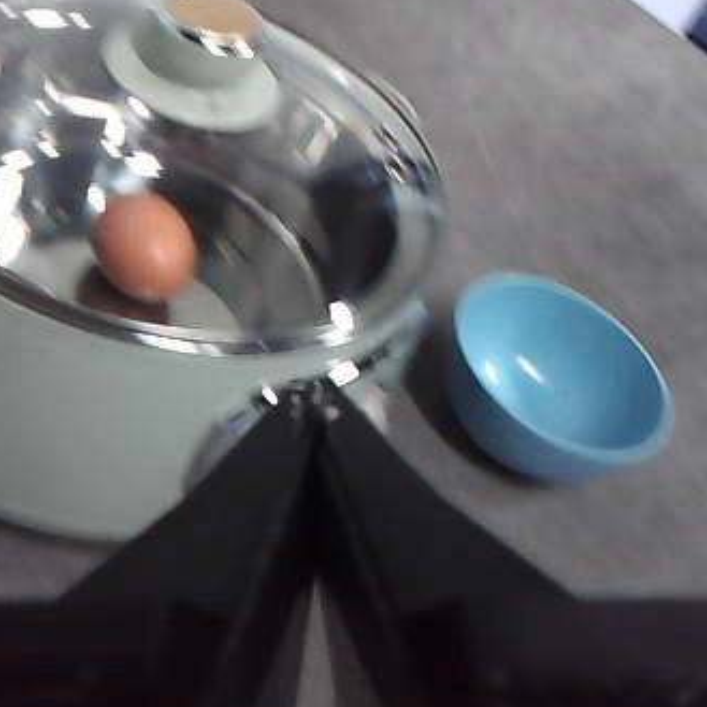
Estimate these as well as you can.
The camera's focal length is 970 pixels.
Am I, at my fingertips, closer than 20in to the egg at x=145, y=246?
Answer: Yes.
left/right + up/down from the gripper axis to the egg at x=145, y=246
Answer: Left: 2.8in; down: 3.4in.
